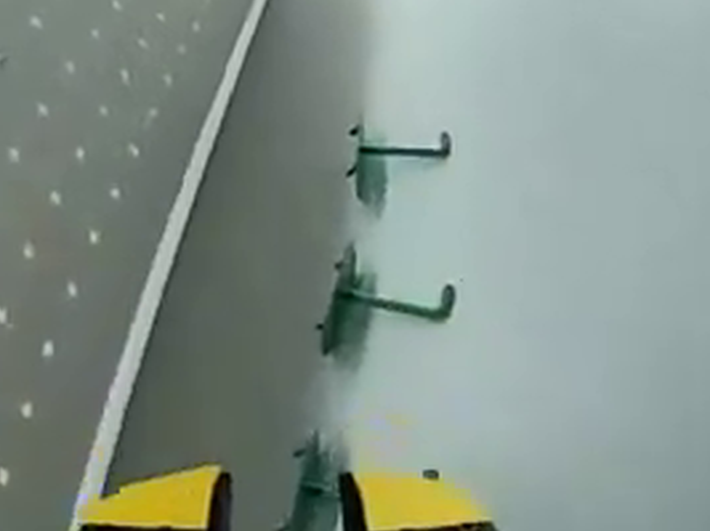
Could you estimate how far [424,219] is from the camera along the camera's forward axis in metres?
0.232

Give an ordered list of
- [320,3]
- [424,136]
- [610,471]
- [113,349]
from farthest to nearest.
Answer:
[320,3]
[424,136]
[113,349]
[610,471]

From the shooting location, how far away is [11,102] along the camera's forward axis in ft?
0.555

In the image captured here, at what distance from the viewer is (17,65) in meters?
0.170

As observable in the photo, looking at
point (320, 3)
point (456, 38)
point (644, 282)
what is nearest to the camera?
point (644, 282)

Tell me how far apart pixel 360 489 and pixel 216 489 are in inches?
1.09

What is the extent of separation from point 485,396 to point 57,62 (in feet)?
0.670

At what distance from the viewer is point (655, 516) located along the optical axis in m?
0.141

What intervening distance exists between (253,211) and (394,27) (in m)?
0.148

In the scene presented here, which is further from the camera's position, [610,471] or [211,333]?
[211,333]

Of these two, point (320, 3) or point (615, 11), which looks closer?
point (615, 11)

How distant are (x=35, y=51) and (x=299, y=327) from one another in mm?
151

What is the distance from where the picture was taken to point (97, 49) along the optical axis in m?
0.214

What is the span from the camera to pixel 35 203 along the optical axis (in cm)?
18.1

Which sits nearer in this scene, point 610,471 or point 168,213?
point 610,471

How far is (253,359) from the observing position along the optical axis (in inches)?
8.53

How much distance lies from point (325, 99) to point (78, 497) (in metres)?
0.232

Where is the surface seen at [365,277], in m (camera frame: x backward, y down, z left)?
(-0.224, 0.005, -0.004)

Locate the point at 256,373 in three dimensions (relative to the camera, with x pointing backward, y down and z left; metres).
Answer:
(-0.213, 0.042, 0.037)

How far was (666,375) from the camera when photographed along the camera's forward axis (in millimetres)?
164

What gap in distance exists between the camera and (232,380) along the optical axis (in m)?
0.214

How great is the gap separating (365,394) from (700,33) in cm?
24.7

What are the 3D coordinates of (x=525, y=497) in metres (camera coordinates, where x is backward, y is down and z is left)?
(-0.159, 0.072, -0.054)
